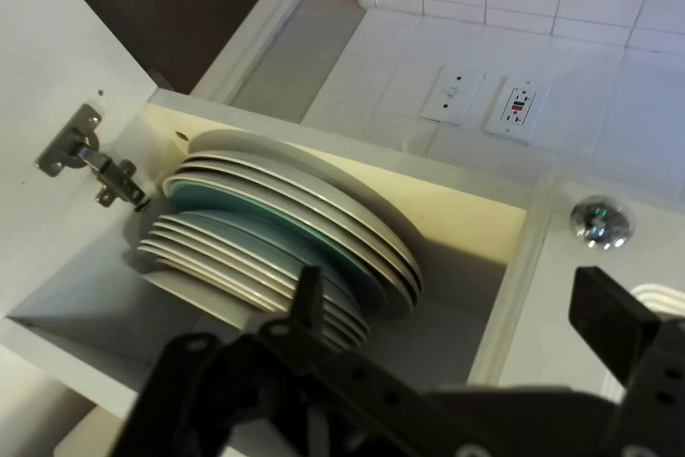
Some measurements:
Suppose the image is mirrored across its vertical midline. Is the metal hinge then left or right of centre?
right
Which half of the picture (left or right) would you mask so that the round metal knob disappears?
right
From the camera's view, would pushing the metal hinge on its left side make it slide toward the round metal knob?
yes
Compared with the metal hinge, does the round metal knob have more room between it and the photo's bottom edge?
no
